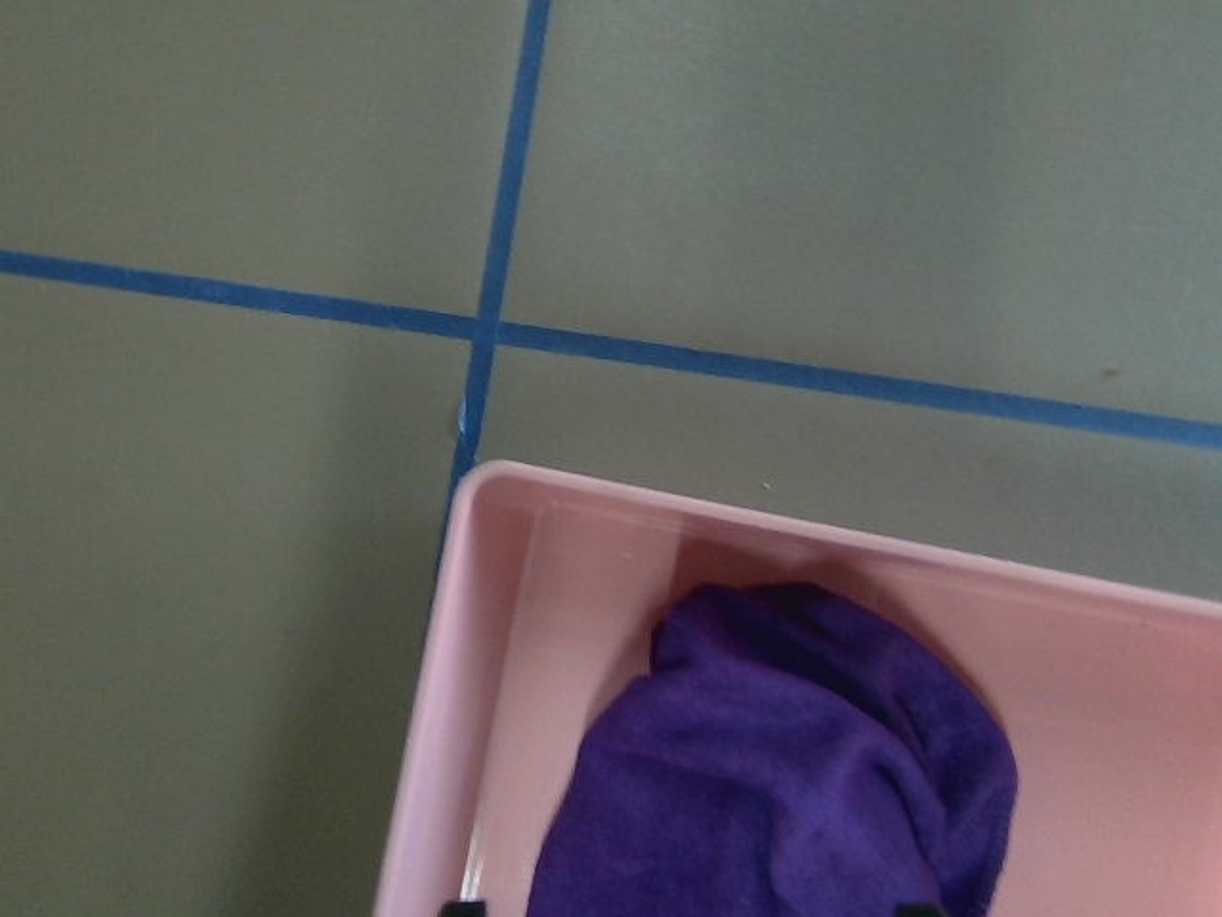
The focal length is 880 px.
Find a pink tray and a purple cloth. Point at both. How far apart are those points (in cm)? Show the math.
Pink tray: pixel (575, 575), depth ≈ 36.5 cm
Purple cloth: pixel (802, 767), depth ≈ 30.9 cm
Gap across the image ≈ 10.1 cm
Depth gap = 36.5 − 30.9 = 5.6 cm
Total distance = √(gap across the image² + depth gap²) = √(10.1² + 5.6²) = 11.5 cm
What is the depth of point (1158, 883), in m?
0.349
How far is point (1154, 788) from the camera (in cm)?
35.1
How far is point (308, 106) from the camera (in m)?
0.390
